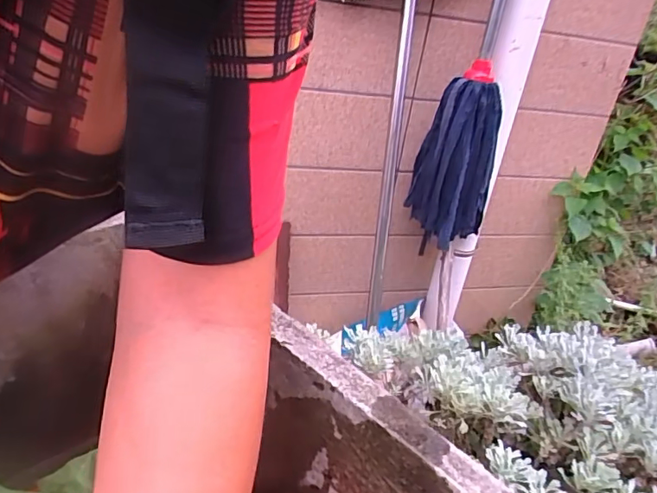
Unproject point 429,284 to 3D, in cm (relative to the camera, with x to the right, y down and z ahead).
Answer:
(24.4, 9.1, 123.0)

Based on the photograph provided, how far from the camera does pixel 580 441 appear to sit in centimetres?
61.7

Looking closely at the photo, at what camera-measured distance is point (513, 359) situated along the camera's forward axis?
86.0 centimetres

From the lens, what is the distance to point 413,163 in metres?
1.084

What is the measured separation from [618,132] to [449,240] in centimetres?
60.9

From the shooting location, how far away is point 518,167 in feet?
3.931

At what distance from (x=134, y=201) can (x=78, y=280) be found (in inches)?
11.76

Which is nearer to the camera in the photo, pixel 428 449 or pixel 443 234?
pixel 428 449

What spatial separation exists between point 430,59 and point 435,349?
56.3cm

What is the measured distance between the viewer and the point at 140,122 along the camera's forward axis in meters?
0.193

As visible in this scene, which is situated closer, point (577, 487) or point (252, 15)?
point (252, 15)

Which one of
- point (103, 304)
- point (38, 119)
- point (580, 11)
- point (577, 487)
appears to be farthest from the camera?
point (580, 11)

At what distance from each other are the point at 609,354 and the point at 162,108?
0.772 metres

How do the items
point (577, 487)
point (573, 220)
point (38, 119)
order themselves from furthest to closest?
point (573, 220)
point (577, 487)
point (38, 119)

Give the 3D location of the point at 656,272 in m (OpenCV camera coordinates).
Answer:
(1.420, 0.114, 2.187)

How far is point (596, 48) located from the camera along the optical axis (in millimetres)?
1042

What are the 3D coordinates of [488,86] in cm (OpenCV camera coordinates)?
(29.2, -29.0, 92.5)

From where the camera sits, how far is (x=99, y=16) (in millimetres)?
186

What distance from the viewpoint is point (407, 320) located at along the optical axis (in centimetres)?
112.8

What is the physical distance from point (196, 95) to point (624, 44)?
44.70 inches

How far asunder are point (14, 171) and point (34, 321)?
27.5cm

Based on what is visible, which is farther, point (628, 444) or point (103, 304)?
point (628, 444)

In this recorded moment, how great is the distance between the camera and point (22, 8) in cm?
19.0
